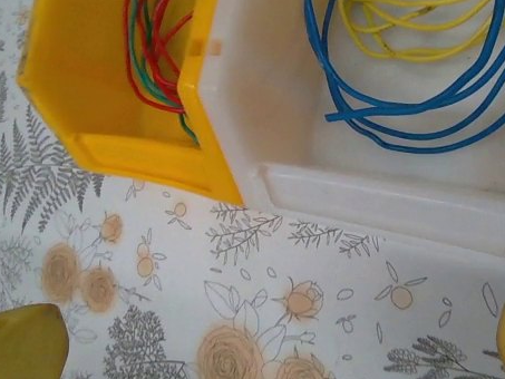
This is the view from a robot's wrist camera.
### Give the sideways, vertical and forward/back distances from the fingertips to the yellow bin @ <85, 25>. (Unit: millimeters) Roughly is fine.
Left: 107 mm; up: 37 mm; forward: 182 mm

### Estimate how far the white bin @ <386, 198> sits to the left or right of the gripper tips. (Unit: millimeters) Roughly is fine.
Right: 39 mm

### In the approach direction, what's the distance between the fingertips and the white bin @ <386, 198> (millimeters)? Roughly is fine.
68 mm

